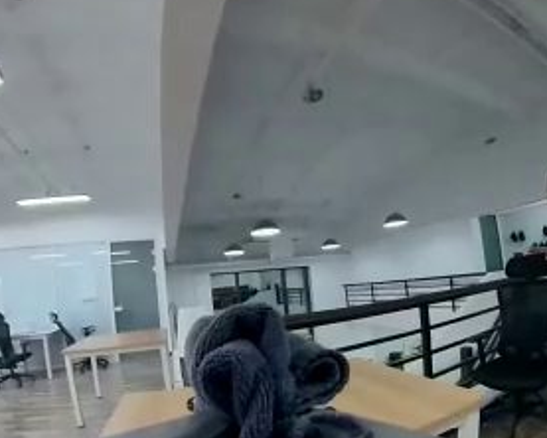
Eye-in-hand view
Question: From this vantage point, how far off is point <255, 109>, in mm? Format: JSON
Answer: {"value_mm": 3770}

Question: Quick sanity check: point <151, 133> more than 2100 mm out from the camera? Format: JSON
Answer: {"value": true}

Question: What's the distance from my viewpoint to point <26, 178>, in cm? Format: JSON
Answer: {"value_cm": 448.2}

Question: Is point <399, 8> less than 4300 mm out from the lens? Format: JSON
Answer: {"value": true}

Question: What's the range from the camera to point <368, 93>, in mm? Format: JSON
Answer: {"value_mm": 3630}

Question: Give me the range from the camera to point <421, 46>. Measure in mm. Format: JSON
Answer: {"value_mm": 2863}

